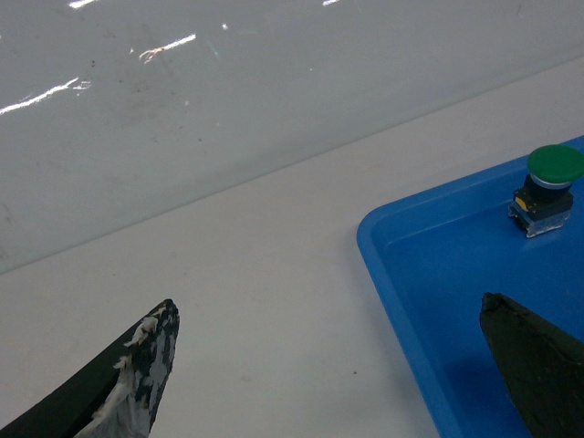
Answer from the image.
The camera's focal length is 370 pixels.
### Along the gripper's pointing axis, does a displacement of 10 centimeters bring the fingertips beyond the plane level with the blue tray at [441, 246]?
Nope

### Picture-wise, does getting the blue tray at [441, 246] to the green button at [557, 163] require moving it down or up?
Up

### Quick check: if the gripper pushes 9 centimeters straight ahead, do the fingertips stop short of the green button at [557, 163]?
Yep

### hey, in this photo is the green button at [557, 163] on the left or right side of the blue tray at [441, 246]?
Right

